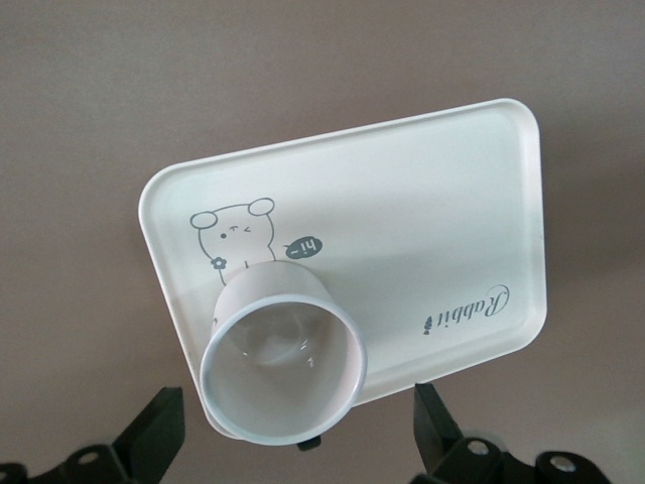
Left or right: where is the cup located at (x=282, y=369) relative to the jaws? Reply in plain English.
With the gripper as reference, the cup located at (x=282, y=369) sits to the left.

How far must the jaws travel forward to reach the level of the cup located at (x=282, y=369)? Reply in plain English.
The gripper's remaining advance to be level with the cup located at (x=282, y=369) is 0.124 m.

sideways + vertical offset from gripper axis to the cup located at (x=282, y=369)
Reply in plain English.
The in-plane displacement from the gripper axis to the cup located at (x=282, y=369) amounts to 0.022 m left and 0.041 m down.

